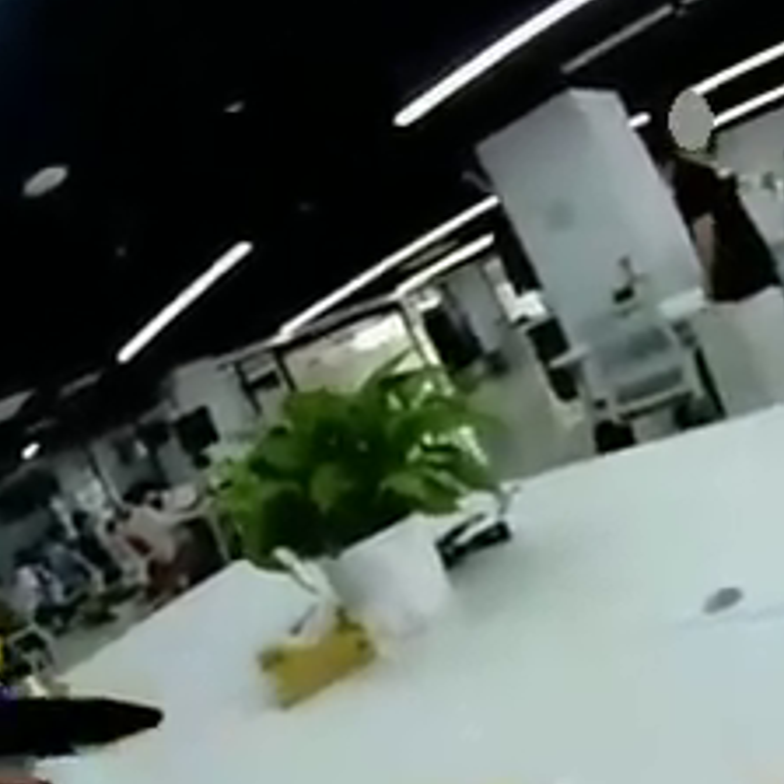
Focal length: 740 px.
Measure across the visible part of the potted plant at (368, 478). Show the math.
Physical span ≈ 28.5 cm
Endpoints: (318, 566), (430, 372)
Apparent span = √((430 - 318)² + (566 - 372)²) = 224 px
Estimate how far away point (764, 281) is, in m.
2.351
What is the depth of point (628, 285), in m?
5.175
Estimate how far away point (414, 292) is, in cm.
554.4
